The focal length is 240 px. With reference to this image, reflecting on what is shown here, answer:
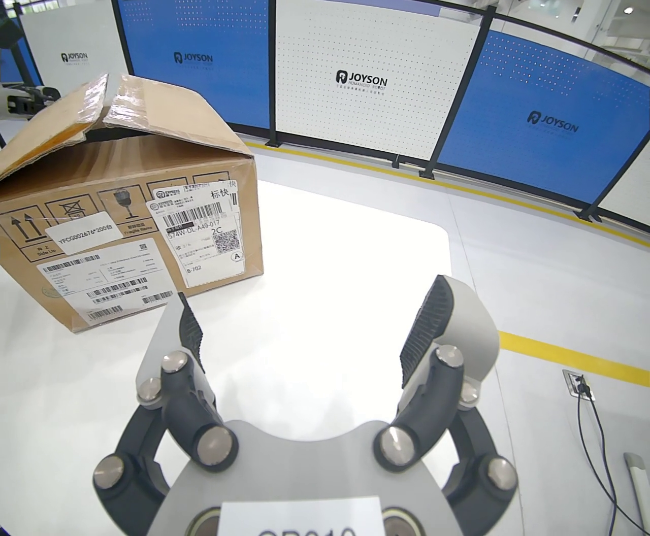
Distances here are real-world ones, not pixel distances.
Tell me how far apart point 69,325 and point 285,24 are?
2.456 m

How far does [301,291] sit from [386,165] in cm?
224.7

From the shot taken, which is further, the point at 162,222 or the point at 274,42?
the point at 274,42

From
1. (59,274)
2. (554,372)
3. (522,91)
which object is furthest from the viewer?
(522,91)

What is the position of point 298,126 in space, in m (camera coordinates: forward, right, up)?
(2.274, -0.157, 1.326)

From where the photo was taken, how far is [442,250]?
0.432m

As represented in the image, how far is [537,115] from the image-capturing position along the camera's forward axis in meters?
1.705

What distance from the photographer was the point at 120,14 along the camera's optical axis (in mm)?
1880

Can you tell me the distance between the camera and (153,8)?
1.819 m

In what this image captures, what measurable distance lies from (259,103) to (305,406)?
260.8cm

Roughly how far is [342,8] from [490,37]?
1054 mm

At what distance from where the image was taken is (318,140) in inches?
91.07

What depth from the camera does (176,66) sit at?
2120 millimetres

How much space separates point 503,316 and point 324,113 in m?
2.061

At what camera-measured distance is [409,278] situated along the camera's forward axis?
37.5cm

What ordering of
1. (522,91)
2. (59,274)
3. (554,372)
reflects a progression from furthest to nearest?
(522,91) > (554,372) > (59,274)

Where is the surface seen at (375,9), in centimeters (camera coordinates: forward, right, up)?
(158.2, 43.0, 182.5)

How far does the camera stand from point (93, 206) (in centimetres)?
19.8

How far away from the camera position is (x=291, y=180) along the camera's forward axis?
185.7cm

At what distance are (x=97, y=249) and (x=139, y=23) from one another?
301.0 cm

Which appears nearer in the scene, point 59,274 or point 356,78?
point 59,274

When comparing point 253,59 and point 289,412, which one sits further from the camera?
point 253,59

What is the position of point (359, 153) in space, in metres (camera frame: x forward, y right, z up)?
(2.294, 0.418, 1.077)
